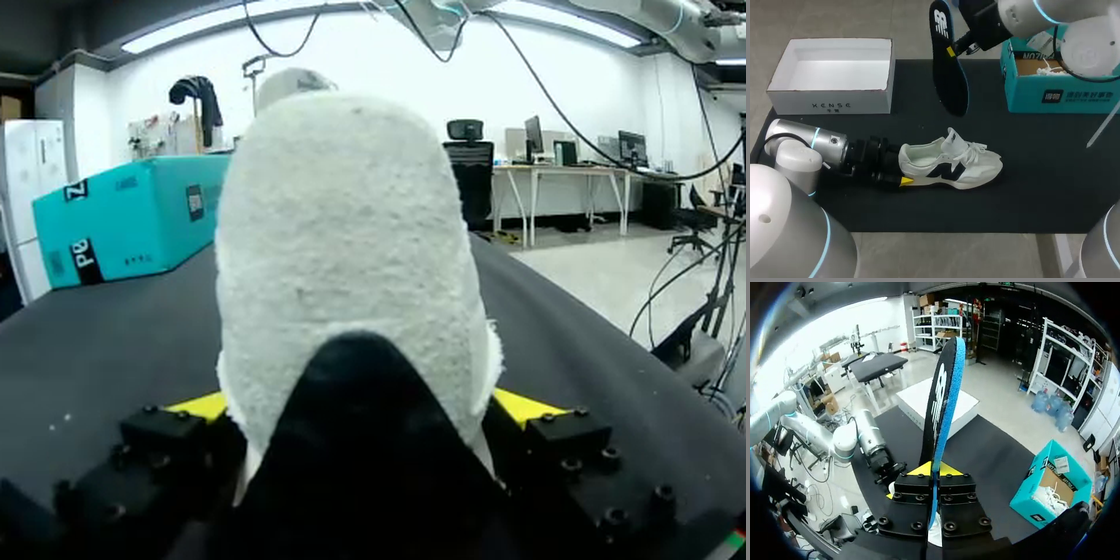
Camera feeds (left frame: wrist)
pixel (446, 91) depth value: 9.4 feet
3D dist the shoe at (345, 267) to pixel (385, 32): 11.6 feet
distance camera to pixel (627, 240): 8.8 feet
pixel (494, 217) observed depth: 10.6 feet
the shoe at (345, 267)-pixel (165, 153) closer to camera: The shoe at (345, 267)
